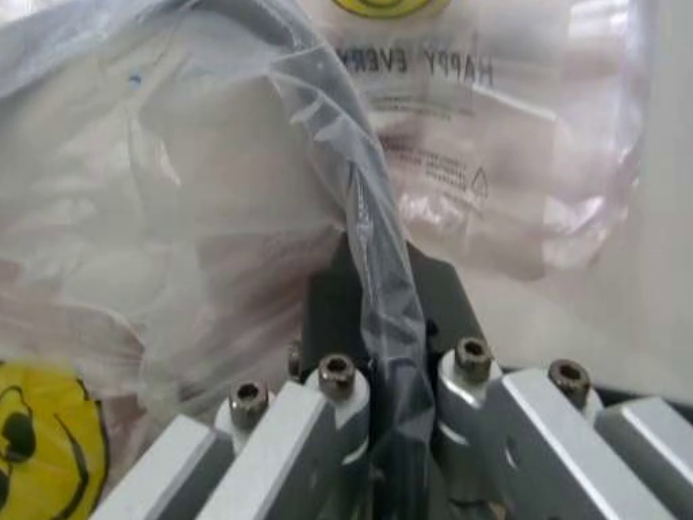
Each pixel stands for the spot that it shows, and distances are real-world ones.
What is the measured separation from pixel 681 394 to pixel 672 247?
10.0cm

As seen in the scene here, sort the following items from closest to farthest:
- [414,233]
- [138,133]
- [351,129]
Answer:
1. [351,129]
2. [138,133]
3. [414,233]

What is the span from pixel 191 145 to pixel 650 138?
333 millimetres

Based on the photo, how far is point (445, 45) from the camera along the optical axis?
1.098 feet

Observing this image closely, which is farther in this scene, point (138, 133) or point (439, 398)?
point (138, 133)

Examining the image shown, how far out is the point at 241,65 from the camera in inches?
5.03

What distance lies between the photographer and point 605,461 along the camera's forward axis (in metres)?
0.067

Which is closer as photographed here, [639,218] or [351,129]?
[351,129]

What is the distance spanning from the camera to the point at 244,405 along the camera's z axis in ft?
0.276

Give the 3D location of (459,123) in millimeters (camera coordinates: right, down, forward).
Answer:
(85, -78, 339)

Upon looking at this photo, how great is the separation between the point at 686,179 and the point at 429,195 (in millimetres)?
182

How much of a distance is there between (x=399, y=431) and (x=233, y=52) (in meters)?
0.093

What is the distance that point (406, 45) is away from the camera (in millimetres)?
360

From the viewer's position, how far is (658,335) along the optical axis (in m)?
0.371

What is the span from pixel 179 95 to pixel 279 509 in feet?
0.352

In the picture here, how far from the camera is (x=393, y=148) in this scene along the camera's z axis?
0.393 meters

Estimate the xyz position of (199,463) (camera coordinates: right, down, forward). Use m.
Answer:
(-0.024, 0.025, 0.070)

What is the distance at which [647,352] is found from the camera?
14.93 inches

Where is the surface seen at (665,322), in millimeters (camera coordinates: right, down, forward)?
(255, 38, 366)

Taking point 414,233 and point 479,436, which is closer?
point 479,436

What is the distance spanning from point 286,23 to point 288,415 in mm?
86

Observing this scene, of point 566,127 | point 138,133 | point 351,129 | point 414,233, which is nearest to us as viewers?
point 351,129

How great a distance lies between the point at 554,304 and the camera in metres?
0.408
